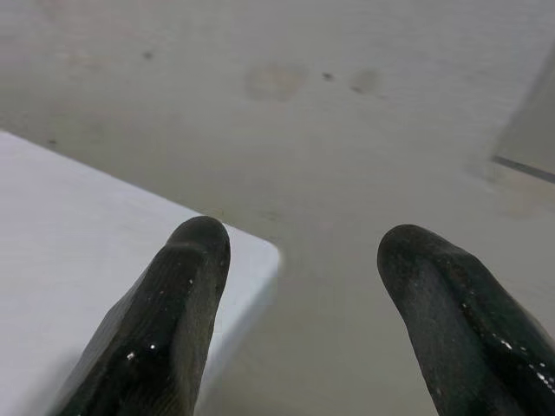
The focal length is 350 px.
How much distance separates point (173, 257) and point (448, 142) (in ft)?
1.22

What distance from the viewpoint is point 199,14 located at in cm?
42.2

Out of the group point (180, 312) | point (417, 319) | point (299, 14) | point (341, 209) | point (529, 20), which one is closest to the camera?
point (180, 312)

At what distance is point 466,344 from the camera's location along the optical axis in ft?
0.21

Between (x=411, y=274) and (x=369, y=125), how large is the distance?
340 millimetres

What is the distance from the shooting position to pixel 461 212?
398mm

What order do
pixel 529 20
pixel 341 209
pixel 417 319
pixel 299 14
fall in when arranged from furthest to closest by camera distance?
pixel 341 209 > pixel 299 14 > pixel 529 20 > pixel 417 319

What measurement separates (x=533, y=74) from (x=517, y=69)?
15mm

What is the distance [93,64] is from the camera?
50.6cm

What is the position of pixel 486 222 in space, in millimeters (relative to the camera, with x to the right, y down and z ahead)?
(228, 17, 392)

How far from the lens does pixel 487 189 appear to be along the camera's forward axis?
37.9cm

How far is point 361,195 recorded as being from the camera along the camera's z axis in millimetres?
435

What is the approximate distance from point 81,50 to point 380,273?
565 millimetres

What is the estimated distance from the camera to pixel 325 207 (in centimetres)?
46.0

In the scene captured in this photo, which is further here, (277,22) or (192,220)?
(277,22)

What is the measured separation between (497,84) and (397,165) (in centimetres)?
12.2

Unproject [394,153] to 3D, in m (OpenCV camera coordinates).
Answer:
(0.128, -0.061, 0.402)

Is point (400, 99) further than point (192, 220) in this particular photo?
Yes

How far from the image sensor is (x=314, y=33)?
1.264 ft

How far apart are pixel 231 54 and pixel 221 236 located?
1.271ft

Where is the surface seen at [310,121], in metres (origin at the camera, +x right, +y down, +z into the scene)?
(0.035, -0.102, 0.424)

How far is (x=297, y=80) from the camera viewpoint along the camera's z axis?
1.348 feet

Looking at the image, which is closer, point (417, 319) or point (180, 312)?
point (180, 312)
